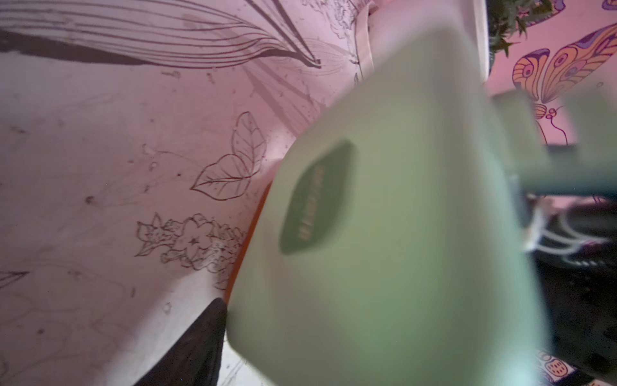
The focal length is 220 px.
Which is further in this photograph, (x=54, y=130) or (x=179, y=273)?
(x=179, y=273)

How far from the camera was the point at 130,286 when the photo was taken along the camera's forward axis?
0.301 ft

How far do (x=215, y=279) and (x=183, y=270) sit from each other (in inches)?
0.74

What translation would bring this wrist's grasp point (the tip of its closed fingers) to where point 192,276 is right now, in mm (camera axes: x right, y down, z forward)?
(-54, -9, 15)

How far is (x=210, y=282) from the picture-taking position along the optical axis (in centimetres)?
11.8

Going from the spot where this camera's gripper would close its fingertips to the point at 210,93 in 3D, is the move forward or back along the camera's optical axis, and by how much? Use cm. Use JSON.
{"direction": "forward", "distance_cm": 3.3}

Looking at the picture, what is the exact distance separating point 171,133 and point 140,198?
3.4 centimetres

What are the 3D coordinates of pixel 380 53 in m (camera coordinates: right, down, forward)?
(0.120, -0.186, 0.314)

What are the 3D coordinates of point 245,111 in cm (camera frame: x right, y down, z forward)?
(-3.6, -5.0, 14.8)

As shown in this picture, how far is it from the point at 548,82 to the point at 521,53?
0.277 ft

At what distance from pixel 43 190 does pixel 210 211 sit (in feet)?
0.20

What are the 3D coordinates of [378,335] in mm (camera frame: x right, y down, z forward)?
(24, 40, 63)

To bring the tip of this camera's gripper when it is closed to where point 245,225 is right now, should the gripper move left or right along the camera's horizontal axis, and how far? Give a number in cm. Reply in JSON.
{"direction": "left", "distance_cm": 3.4}

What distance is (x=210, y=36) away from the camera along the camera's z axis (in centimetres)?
13.3

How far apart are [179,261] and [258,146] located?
0.08 m

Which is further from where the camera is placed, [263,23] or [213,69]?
[263,23]

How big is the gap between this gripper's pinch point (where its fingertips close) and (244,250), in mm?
55

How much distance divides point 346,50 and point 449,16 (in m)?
0.12

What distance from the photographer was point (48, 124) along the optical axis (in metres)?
0.08

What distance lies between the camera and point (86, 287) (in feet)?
0.27

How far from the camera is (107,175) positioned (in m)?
0.09

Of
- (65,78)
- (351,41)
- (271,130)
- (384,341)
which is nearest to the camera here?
(384,341)

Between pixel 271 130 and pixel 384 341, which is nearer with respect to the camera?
pixel 384 341

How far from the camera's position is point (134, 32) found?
10.2 cm

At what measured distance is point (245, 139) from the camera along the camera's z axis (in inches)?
5.72

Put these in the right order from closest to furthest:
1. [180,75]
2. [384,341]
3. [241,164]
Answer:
[384,341], [180,75], [241,164]

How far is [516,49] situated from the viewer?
494 millimetres
